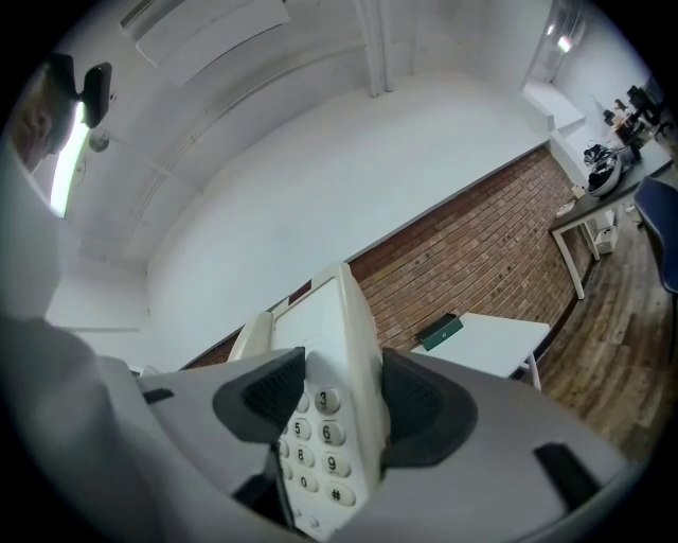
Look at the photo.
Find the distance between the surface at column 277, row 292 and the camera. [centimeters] 101
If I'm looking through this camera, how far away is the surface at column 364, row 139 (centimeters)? 107
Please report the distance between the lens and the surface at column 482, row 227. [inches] 37
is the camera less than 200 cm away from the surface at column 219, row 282 yes
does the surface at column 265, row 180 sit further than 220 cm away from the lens no
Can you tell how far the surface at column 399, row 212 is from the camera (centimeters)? 92
